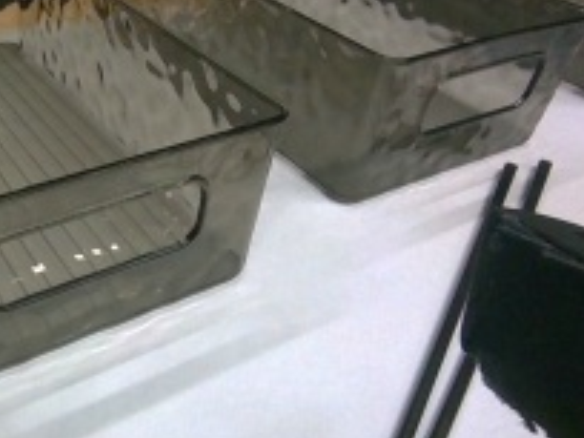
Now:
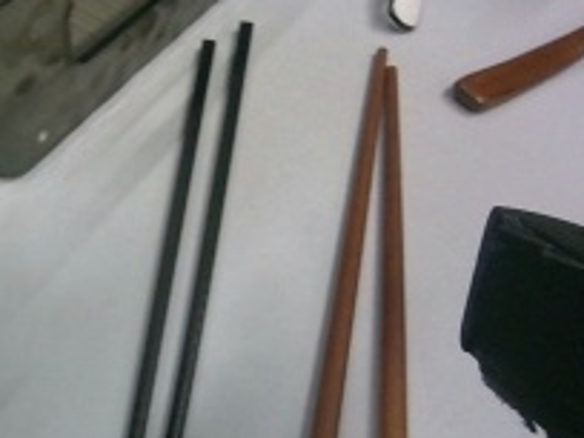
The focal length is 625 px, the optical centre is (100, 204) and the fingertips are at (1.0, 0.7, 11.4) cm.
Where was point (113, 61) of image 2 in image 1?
[437, 150]
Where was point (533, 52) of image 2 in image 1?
out of view
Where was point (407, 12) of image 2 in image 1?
out of view
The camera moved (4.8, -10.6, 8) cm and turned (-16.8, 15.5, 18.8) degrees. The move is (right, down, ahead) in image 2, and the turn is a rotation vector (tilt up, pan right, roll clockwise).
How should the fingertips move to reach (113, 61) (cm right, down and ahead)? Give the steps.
Match in image 1: (437, 150)
Lens distortion: small
With the camera's turn undone = (437, 150) rotated by (16.8, -15.5, -18.8) degrees = (200, -109)
Shift in y = -109 - 61 = -170 px
Pixels from centre = -109 - 204 = -313 px
Depth = (focal length × move down - pixels from centre × move ahead) / shift = (625 × (-10.6) - (-313) × 8) / (-170) = (-6625 - (-2504)) / (-170) = -4121 / (-170) = 24.2 cm
Right of the camera = (x - centre x) × depth / focal length = (113 - 100) × 24.2 / 625 = 0.5 cm
Down from the camera = (y - centre y) × depth / focal length = (61 - 204) × 24.2 / 625 = -5.5 cm
From the fingertips = (right, down, depth) - fingertips = (0.5, -5.5, 24.2) - (1.0, 0.7, 11.4) = (-0.5, -6.2, 12.8) cm
Between the fingers? no
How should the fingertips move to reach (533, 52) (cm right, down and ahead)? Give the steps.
Match in image 1: out of view, so can't triangulate
Depth by eye ≈ 25.7 cm
Right of the camera ≈ 18.1 cm
Down from the camera ≈ -6.3 cm
From the fingertips = (right, down, depth) - fingertips = (18.1, -6.3, 25.7) - (1.0, 0.7, 11.4) = (17.1, -7.0, 14.3) cm
Between the fingers? no
